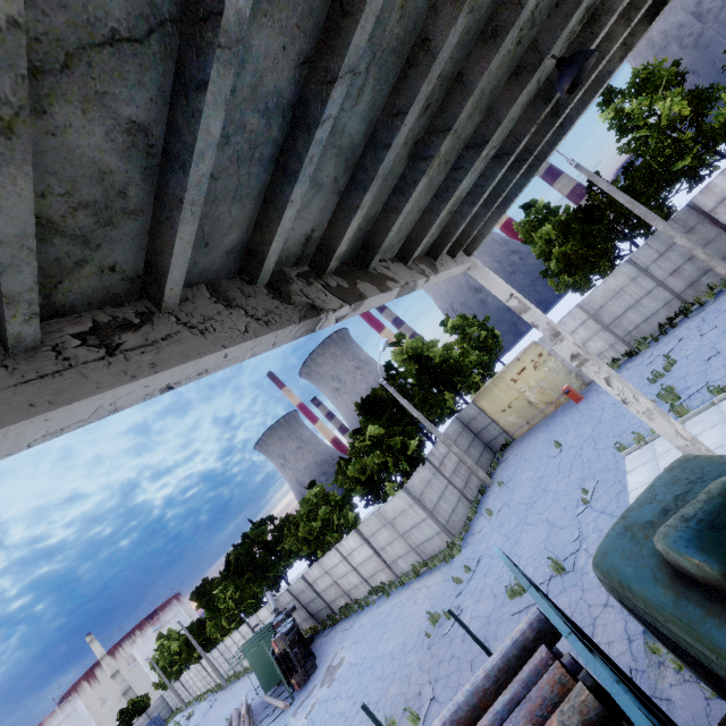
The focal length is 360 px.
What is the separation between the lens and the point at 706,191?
15844 millimetres

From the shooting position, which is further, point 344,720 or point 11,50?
point 344,720

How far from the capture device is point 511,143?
20.2ft

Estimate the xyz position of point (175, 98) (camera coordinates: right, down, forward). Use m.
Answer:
(-1.11, -1.57, 2.15)

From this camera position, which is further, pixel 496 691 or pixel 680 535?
pixel 496 691

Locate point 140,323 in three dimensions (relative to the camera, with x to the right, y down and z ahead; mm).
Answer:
(-1723, -303, 2807)

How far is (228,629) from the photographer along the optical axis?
40031mm

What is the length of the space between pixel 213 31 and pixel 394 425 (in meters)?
22.7

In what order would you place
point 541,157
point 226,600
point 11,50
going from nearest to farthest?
1. point 11,50
2. point 541,157
3. point 226,600

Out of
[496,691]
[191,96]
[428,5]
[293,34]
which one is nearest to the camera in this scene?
[191,96]

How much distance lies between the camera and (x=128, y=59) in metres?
1.88

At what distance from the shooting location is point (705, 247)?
16391 mm

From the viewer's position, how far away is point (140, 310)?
2.90 m

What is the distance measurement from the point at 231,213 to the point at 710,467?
515 centimetres

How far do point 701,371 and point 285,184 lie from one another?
51.1ft

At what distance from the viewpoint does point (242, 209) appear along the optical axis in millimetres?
3326

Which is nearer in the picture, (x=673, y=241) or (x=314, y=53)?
(x=314, y=53)

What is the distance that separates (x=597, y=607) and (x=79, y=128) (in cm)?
1177

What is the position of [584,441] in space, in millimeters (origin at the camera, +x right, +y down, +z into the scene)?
(9541, 3392, 15617)

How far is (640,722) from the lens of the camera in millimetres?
1690

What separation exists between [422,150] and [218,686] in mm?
59527

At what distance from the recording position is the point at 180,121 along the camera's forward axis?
7.17ft

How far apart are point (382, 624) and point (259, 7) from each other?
72.3 ft
